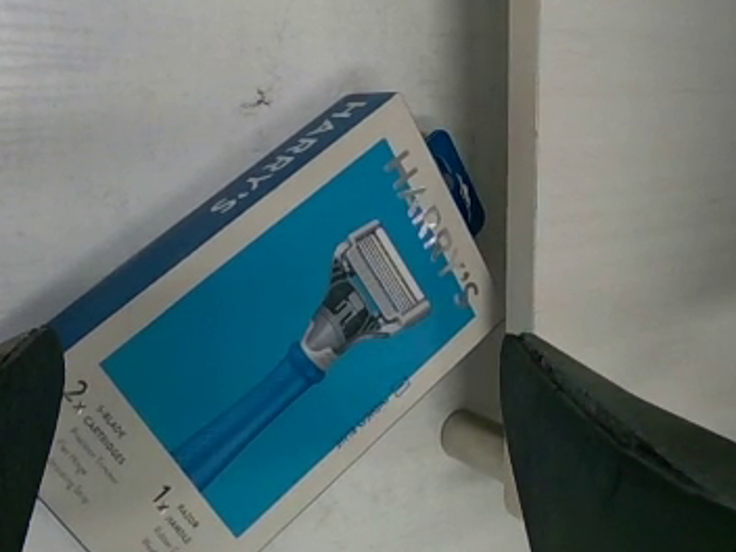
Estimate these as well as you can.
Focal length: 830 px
The point at <285, 312> or the point at <446, 496>, which one's closer?
The point at <285, 312>.
Let me know whether the point at <435, 212> is farther from the camera than 600 mm.
No.
How far away from the viewer does the point at <53, 235> sit?
Around 278 mm.
What's the distance to the point at <571, 352> from the camera position?
Around 340 mm.
Check: the point at <605, 103> nearer than 100 mm to camera?
No.
How far do you reckon the point at <435, 212> is from the point at <446, 496>?
Around 153 mm.
camera to the point at <306, 26> distance pls
Around 320 mm.
